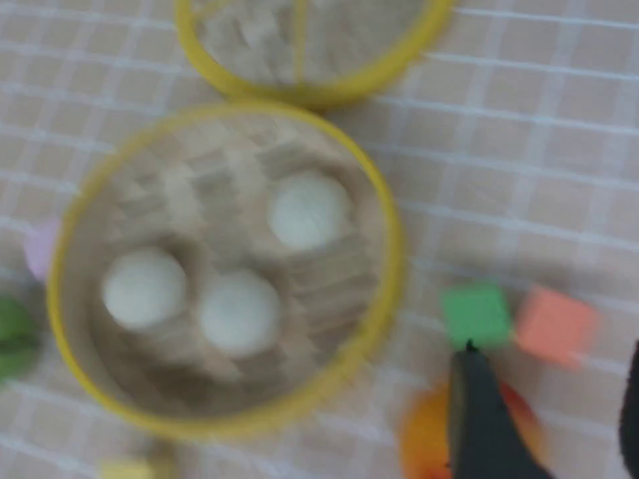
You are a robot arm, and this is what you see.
Check whether the width of one of the buns is under 2.7 centimeters. Answer: No.
How far back from the lens is the buns in centimeters? Answer: About 36.6 centimeters.
